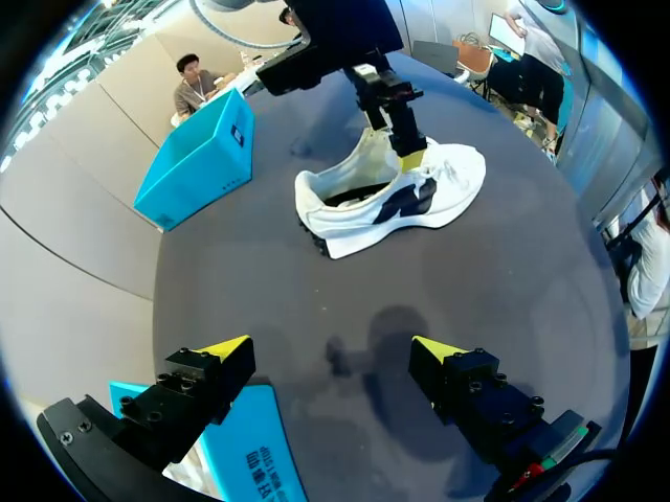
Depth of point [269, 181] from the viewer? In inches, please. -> About 16.9 inches
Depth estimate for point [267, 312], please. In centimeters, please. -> About 31.1 centimeters
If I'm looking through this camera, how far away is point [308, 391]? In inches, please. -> About 9.8 inches
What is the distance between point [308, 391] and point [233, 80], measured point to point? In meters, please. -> About 2.162 meters
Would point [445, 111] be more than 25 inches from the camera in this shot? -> Nope
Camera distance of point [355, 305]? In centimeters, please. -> About 28.0 centimeters
